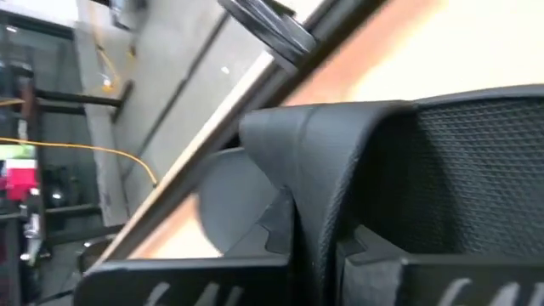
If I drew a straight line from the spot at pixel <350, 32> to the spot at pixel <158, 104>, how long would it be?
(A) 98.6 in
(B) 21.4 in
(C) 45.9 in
(A)
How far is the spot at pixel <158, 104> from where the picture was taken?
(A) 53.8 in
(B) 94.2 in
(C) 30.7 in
(B)
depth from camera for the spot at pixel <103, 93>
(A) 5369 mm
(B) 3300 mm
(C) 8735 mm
(B)
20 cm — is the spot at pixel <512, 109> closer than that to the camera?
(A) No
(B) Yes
(B)
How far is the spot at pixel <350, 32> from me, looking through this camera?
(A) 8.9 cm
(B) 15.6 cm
(B)
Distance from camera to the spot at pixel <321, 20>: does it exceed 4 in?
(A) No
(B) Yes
(B)
